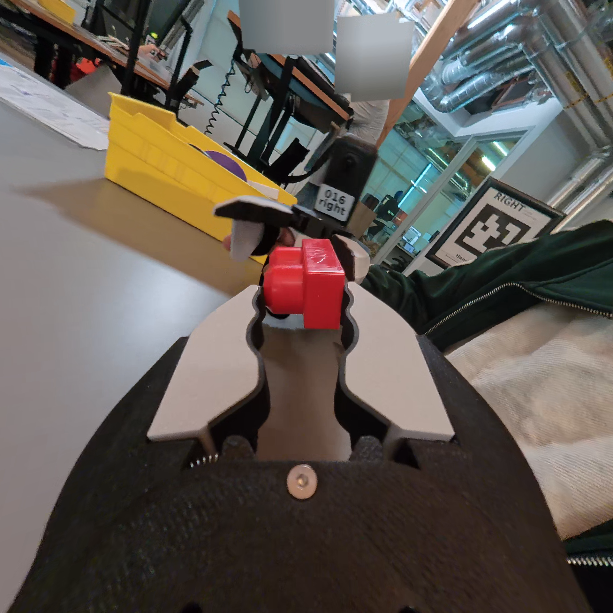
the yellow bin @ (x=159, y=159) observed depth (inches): 13
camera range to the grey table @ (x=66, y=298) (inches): 7
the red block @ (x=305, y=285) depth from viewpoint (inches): 5
